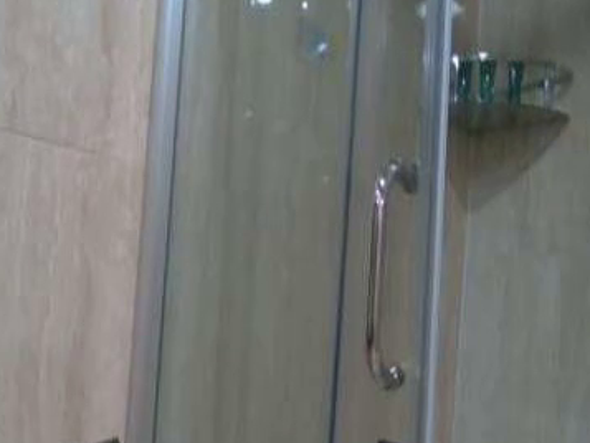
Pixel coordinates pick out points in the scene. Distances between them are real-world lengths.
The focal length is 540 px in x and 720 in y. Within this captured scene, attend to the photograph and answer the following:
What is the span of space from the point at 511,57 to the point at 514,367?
53.6cm

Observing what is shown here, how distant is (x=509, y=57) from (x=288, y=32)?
85.6cm

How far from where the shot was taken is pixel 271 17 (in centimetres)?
69.1

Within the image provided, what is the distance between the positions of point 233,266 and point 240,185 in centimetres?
7.9

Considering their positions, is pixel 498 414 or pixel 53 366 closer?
pixel 53 366

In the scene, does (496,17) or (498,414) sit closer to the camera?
(498,414)

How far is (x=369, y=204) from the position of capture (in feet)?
1.695

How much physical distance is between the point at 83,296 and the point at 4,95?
0.228 metres

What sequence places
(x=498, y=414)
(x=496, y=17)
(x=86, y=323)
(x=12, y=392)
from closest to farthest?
(x=12, y=392)
(x=86, y=323)
(x=498, y=414)
(x=496, y=17)

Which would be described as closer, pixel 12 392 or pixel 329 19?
pixel 329 19

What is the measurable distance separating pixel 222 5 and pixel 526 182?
0.804 metres

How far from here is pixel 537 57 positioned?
1297 mm

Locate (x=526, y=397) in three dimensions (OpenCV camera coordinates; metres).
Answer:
(0.489, 0.285, 1.203)

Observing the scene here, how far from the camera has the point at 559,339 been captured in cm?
117.6

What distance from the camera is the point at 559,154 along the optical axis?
4.056 ft

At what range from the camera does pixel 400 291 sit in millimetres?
498

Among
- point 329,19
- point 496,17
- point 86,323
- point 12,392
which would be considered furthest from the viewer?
point 496,17

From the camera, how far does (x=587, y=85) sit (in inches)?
47.78

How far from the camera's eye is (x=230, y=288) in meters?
0.687

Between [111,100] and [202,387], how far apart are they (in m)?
0.341

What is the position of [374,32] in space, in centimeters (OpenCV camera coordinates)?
(7.3, -13.5, 54.2)

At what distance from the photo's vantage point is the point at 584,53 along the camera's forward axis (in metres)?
1.228

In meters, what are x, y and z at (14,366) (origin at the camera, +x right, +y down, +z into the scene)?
(-0.375, 0.143, 0.664)
